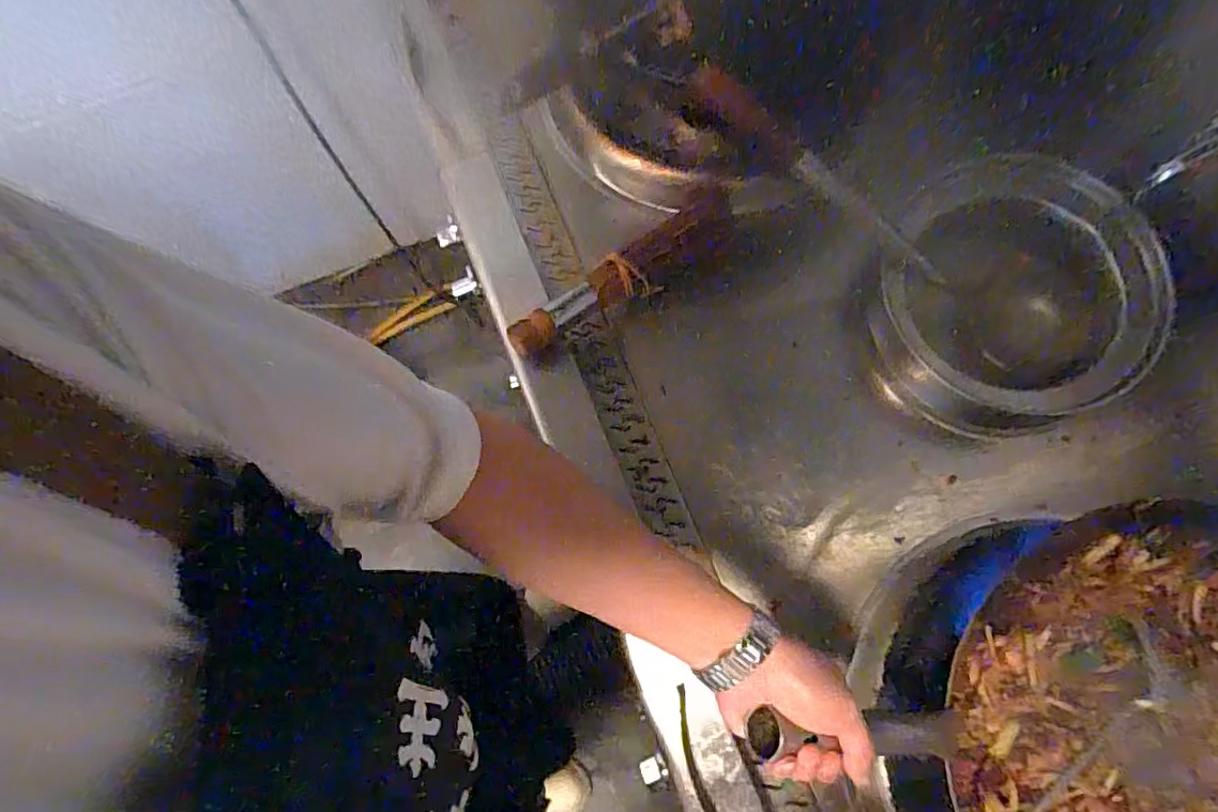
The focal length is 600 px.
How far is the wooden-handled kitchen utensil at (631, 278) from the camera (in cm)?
62.3
